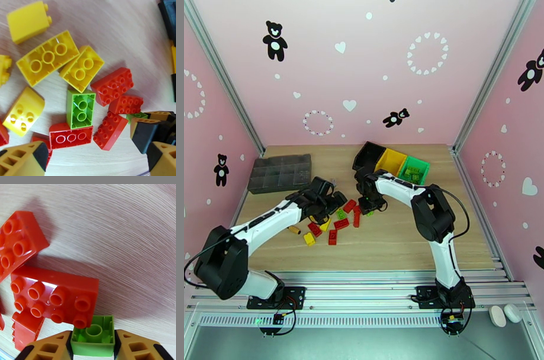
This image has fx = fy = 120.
How far do I need to slide sideways to line up with the upturned green brick at (x=81, y=108)?

Just about 21 millimeters to the left.

How far from the camera would you say the upturned green brick at (x=81, y=108) is?

About 151 millimeters.

